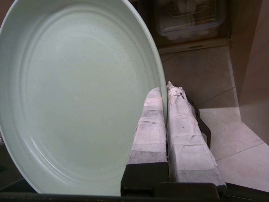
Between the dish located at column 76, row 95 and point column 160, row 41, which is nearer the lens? The dish located at column 76, row 95
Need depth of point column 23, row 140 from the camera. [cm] 22.1 cm
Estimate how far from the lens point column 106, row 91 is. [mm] 183 mm
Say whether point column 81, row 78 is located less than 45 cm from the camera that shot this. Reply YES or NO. YES
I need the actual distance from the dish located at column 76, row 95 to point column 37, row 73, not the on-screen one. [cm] 5.5 cm
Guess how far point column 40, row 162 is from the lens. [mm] 216 mm
